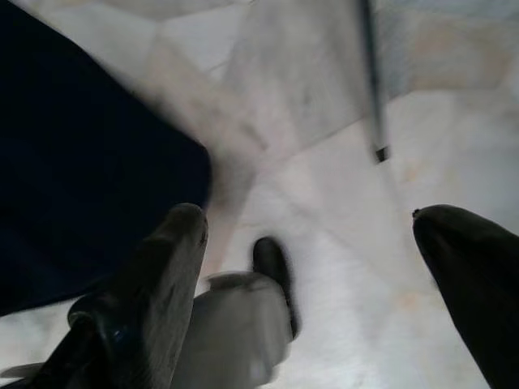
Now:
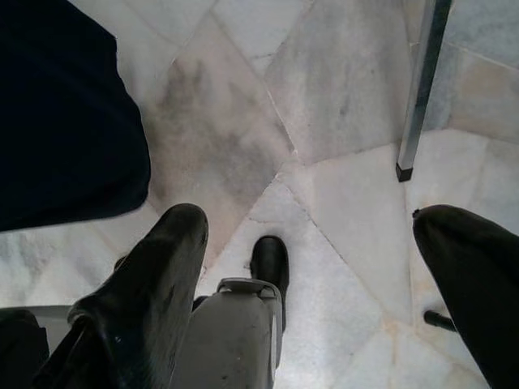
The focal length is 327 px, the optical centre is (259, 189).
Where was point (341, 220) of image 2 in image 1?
[331, 205]
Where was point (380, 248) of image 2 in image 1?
[376, 223]
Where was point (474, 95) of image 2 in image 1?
[429, 52]
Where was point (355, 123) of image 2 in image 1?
[321, 108]
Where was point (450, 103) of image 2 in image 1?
[407, 66]
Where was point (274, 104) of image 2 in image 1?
[239, 110]
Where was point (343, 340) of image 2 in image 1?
[363, 325]
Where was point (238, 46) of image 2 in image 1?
[191, 63]
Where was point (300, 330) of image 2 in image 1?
[317, 324]
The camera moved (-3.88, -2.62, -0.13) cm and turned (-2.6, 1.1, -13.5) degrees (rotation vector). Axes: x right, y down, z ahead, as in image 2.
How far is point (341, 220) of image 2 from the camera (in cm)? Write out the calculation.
Same point in image 1: (331, 205)
Lens distortion: small
With the camera's turn undone = (331, 205) rotated by (2.6, -1.1, 13.5) degrees = (320, 206)
Disparity in x = 320 - 341 = -21 px
Pixels from centre = 320 - 259 = 61 px
Depth = (focal length · move right - pixels from centre · move ahead) / disparity = (327 · (-3.88) - 61 · (-0.13)) / (-21) = (-1268.76 - (-7.93)) / (-21) = -1260.83 / (-21) = 60.0 cm
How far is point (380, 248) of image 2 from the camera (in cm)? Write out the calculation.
Same point in image 1: (376, 223)
Lens distortion: small
With the camera's turn undone = (376, 223) rotated by (2.6, -1.1, 13.5) degrees = (359, 233)
Disparity in x = 359 - 380 = -21 px
Pixels from centre = 359 - 259 = 100 px
Depth = (focal length · move right - pixels from centre · move ahead) / disparity = (327 · (-3.88) - 100 · (-0.13)) / (-21) = (-1268.76 - (-13)) / (-21) = -1255.76 / (-21) = 59.8 cm
